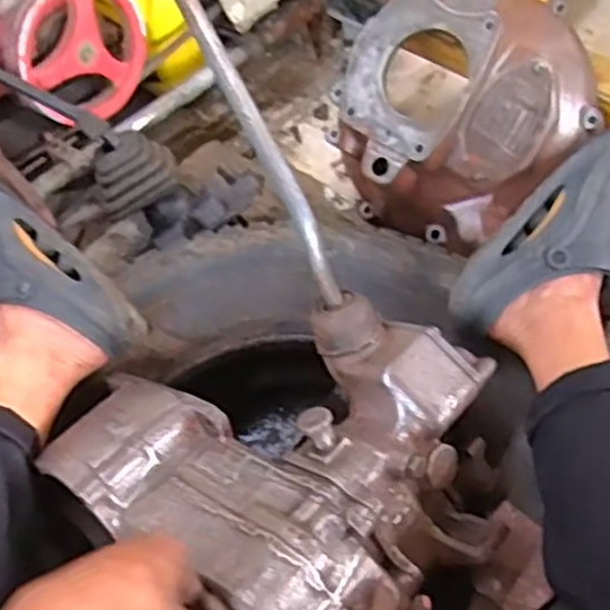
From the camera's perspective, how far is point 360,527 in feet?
1.878

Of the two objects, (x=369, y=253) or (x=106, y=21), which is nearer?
(x=369, y=253)

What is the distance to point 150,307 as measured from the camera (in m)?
0.866

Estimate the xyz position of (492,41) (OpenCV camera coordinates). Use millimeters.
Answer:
(215, -303, 895)

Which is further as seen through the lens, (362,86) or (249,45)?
(249,45)

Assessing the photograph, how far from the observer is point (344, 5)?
1.239m

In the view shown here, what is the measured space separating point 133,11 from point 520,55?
20.17 inches

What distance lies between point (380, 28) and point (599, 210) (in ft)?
1.252

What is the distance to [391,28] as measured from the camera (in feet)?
3.099

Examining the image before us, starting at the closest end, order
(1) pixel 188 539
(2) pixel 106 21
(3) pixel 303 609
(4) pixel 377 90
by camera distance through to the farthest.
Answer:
1. (3) pixel 303 609
2. (1) pixel 188 539
3. (4) pixel 377 90
4. (2) pixel 106 21

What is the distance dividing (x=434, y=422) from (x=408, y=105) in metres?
0.763

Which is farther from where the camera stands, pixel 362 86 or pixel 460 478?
pixel 362 86

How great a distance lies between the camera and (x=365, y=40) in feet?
3.159

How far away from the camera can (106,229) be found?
115.4 cm

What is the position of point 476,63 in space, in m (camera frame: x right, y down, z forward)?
(0.198, -0.278, 0.900)

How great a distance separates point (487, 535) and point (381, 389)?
15.1 cm

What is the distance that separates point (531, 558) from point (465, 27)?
593 millimetres

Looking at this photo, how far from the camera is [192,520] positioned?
2.006 feet

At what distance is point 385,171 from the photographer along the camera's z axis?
0.956 meters

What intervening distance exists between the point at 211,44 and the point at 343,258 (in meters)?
0.340

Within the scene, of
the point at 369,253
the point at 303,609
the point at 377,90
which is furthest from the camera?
the point at 377,90

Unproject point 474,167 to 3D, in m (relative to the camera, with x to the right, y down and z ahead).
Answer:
(0.205, -0.166, 0.936)

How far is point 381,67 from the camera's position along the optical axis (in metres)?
0.952
